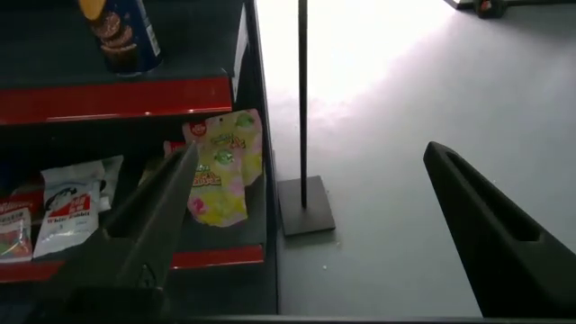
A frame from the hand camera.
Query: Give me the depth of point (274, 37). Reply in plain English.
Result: Point (274, 37) sits about 238 centimetres away.
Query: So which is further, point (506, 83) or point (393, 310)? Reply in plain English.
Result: Probably point (506, 83).
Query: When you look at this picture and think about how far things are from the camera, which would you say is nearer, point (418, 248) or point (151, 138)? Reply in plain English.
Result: Point (151, 138) sits closer.
